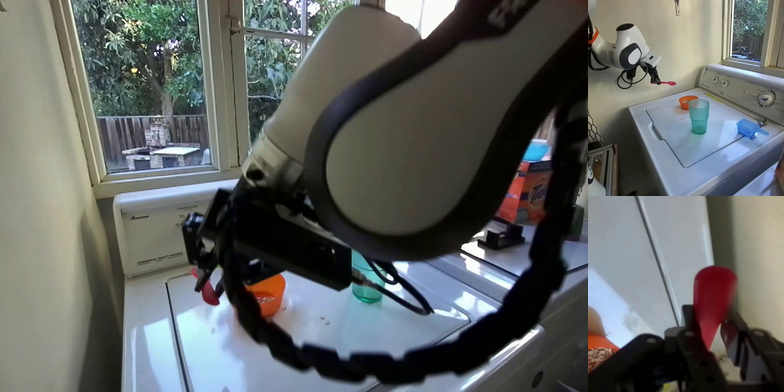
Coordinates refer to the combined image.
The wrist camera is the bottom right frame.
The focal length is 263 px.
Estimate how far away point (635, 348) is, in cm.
11.4
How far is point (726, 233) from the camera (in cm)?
44.7
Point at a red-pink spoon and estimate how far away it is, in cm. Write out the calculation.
Pixel: (715, 294)
Edge pixels: (693, 305), (728, 309)
Size in the image = sqrt((728 - 693)**2 + (309 - 305)**2) = 35 px
Real size ~ 2.0 cm
Depth = focal length * real size / size in the image = 263 * 2.0 / 35 = 15.0 cm
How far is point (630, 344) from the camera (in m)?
0.118
